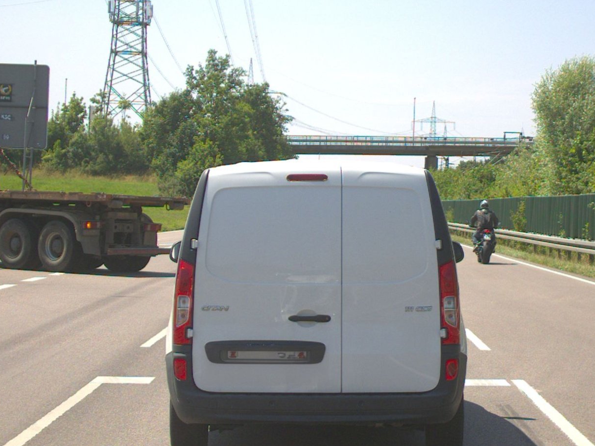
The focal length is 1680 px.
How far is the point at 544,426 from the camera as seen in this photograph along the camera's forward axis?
1172cm

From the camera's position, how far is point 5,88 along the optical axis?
5086cm

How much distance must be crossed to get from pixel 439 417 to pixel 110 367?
662cm

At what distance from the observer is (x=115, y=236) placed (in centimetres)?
3548

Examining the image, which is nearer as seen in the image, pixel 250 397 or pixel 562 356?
pixel 250 397

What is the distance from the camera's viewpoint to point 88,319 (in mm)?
21475

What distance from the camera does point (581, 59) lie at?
219ft

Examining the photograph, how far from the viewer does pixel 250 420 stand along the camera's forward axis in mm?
9321

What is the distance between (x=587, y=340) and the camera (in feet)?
62.2

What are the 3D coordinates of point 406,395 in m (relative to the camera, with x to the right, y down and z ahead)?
(0.61, 0.96, 9.36)

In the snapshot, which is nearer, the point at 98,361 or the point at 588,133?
the point at 98,361

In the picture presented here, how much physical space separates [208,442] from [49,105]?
4184 cm

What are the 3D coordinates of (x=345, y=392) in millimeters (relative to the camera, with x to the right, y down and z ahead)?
(266, 937, 9295)

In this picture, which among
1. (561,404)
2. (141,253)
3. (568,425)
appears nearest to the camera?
(568,425)

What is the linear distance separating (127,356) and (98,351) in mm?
679

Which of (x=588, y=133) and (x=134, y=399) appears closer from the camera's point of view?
(x=134, y=399)

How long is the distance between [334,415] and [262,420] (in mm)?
407

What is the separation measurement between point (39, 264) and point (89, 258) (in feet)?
5.32

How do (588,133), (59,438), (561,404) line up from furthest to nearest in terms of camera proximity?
1. (588,133)
2. (561,404)
3. (59,438)

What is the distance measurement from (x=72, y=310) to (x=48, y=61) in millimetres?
28446

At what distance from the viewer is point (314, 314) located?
9314mm

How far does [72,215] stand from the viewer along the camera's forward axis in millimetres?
37049

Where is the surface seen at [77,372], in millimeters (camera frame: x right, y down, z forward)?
(-1948, 1315, 14927)
